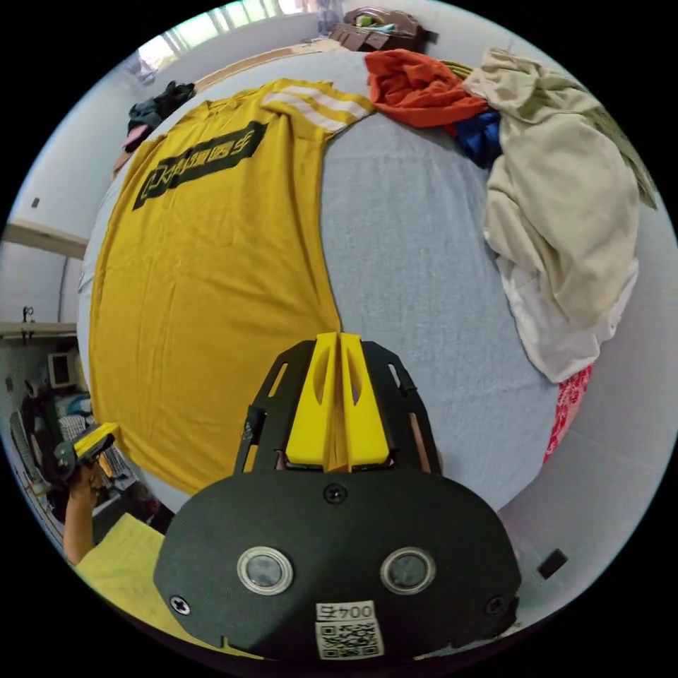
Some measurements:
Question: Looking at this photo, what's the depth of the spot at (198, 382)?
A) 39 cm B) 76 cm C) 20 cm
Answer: C

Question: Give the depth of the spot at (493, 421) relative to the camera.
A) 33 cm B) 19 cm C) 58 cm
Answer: B

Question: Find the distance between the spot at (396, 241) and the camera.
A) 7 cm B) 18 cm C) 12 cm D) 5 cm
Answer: B

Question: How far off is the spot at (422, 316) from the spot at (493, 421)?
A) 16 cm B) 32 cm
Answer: A

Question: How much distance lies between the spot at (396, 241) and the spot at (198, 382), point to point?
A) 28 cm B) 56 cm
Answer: A

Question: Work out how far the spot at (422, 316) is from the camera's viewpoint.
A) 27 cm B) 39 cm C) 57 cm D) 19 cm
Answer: D

